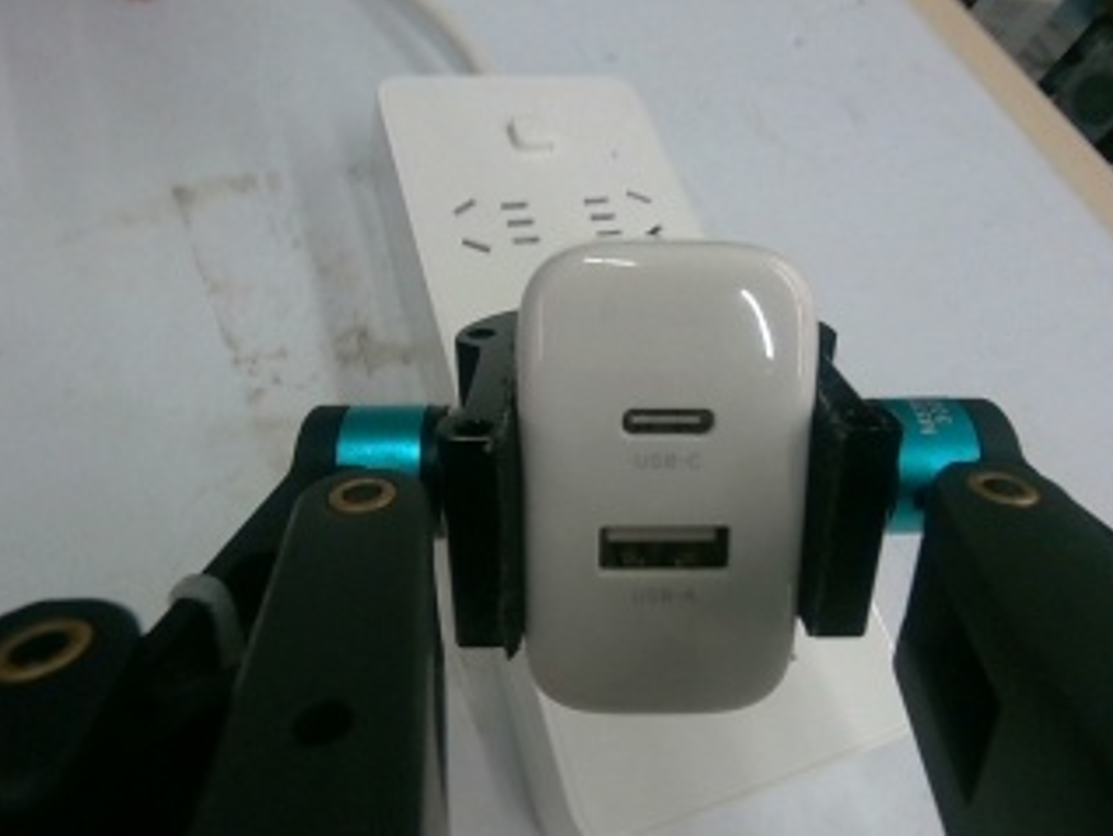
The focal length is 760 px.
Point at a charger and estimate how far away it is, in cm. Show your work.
Pixel: (666, 334)
Endpoints: (666, 243), (666, 711)
Size in pixels = 711 - 243 = 468 px
Actual size ≈ 6.0 cm
Distance = focal length · actual size / size in pixels = 760 · 6.0 / 468 = 9.7 cm
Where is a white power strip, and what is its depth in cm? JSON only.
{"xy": [530, 166], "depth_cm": 22.6}
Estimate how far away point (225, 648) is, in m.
0.070
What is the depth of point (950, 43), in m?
0.386
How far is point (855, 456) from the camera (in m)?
0.085
